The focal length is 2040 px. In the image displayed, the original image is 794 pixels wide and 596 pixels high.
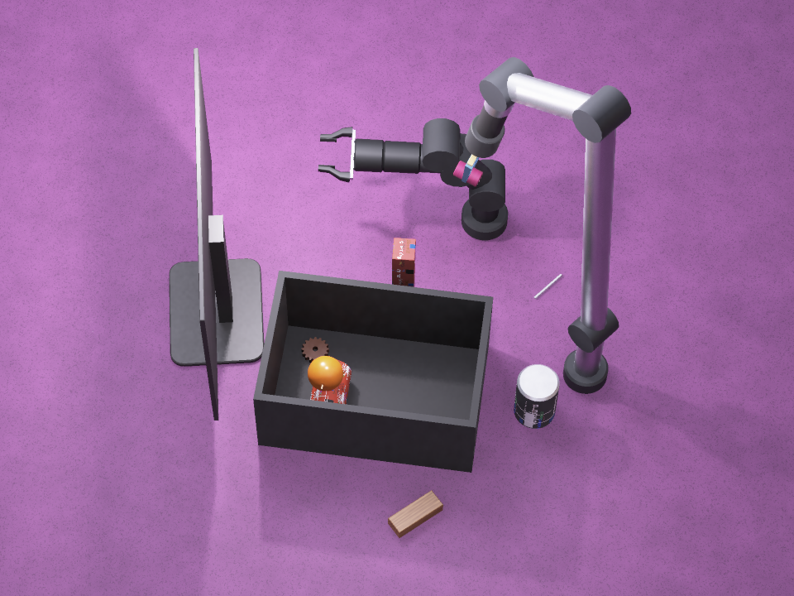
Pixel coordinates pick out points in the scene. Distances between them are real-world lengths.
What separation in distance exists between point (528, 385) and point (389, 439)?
0.26 metres

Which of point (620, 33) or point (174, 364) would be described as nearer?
point (174, 364)

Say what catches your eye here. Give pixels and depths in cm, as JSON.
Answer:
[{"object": "monitor", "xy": [217, 282], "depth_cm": 360.1}, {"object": "can", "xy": [536, 396], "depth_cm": 353.2}]

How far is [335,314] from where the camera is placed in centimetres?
366.9

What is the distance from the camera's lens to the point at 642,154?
3935mm

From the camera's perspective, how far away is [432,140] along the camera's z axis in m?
3.61

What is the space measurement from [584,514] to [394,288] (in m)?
0.51

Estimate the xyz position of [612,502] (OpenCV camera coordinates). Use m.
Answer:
(0.375, 0.356, 3.549)

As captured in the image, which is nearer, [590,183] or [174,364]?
[590,183]

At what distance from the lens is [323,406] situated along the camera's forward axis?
11.320 ft

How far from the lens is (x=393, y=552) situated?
3.50m

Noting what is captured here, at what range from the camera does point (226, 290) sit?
3624 mm

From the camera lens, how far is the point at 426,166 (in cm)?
363.9

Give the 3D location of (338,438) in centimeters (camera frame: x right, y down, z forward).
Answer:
(-10.1, 24.3, 353.5)

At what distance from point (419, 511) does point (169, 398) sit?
0.50 metres

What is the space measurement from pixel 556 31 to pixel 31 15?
1.05 metres

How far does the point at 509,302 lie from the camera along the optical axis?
3.76 metres
